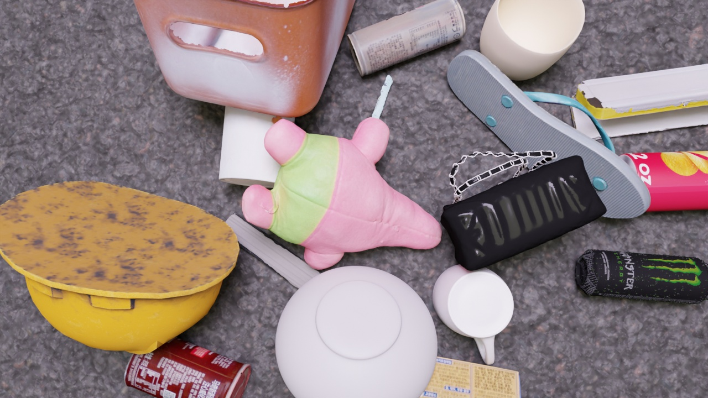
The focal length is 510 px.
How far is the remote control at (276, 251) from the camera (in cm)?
61.9
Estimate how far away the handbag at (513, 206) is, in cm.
55.4
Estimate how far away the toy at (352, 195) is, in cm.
56.9
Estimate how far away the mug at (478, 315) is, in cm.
56.1
